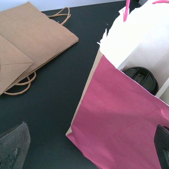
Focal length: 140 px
Exercise: find the lateral displacement from the fingertips to the upright white-and-pink paper bag at x=126, y=116.
Answer: 29 mm right.
Give the depth of the upright white-and-pink paper bag at x=126, y=116 relative to the camera.
Answer: About 119 mm.
